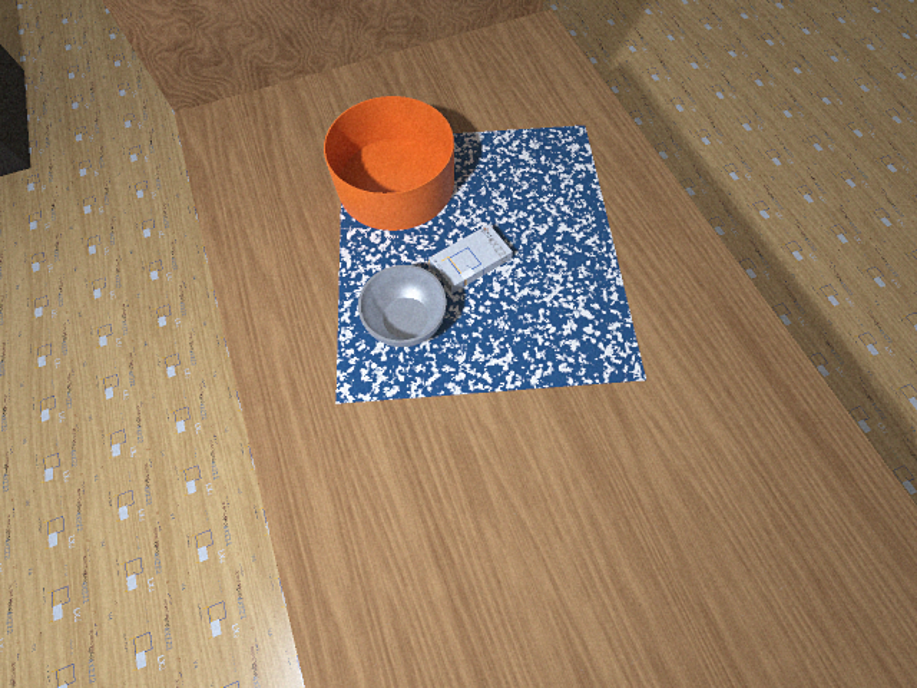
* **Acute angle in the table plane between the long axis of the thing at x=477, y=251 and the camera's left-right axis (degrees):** 34°
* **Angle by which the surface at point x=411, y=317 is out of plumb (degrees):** 90°
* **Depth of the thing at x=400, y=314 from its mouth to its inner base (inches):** 1.6 in
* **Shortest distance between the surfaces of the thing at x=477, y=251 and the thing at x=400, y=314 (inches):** 0.8 in
